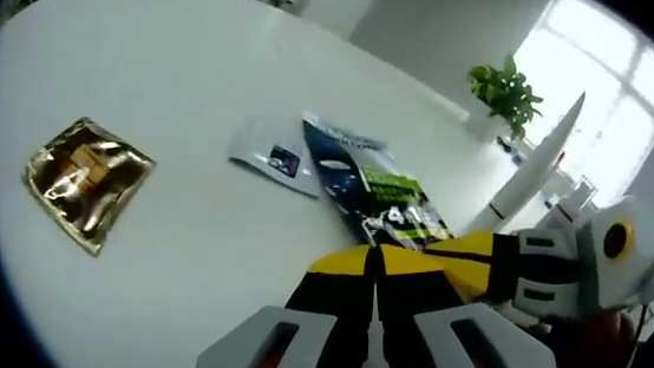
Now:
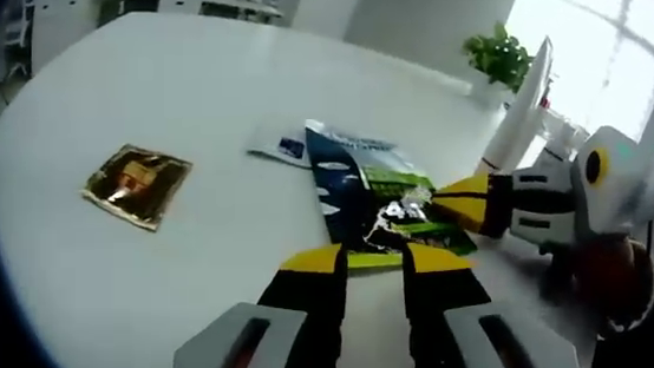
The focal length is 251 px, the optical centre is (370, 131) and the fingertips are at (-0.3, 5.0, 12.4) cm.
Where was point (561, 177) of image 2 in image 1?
[567, 242]
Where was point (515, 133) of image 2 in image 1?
[528, 189]
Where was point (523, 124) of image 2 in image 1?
[538, 180]
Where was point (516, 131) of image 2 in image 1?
[530, 186]
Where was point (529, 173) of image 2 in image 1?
[536, 236]
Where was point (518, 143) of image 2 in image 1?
[527, 197]
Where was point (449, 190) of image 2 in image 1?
[451, 247]
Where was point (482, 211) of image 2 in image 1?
[485, 278]
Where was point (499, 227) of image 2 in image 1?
[501, 295]
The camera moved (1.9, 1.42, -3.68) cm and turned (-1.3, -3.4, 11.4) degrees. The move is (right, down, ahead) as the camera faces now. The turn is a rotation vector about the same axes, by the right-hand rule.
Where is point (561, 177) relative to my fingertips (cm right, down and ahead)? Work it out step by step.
Match in image 1: (567, 242)
Lens distortion: too large to triangulate
Depth ≈ 15.8 cm
Right of the camera ≈ 15.4 cm
Down from the camera ≈ 3.7 cm
Offset = (right, down, depth) - fingertips = (15.4, 3.7, 15.8) - (-0.3, 5.0, 12.4) = (15.7, -1.3, 3.4) cm
Between the fingers? no
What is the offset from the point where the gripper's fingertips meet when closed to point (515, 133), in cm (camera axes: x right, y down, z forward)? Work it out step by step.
Match in image 1: (528, 189)
Lens distortion: too large to triangulate
Depth ≈ 23.7 cm
Right of the camera ≈ 15.4 cm
Down from the camera ≈ 0.2 cm
Offset = (right, down, depth) - fingertips = (15.4, 0.2, 23.7) - (-0.3, 5.0, 12.4) = (15.7, -4.8, 11.3) cm
Between the fingers? no
